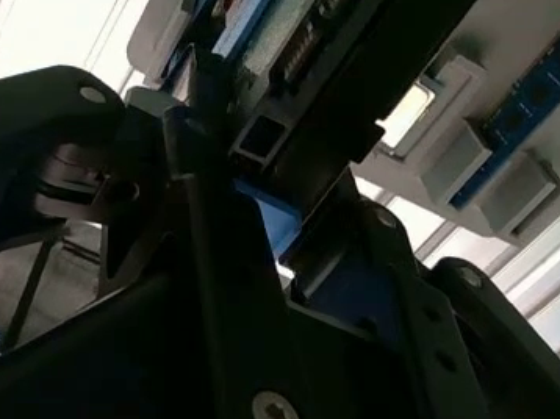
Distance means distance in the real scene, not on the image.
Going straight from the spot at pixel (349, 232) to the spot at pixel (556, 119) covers 20.7cm.
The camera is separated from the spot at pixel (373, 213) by 12.4cm.
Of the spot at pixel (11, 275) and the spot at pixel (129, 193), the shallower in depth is the spot at pixel (129, 193).
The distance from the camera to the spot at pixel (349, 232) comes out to 12.1cm.
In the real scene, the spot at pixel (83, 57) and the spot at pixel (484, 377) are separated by 21.8cm, point to point.
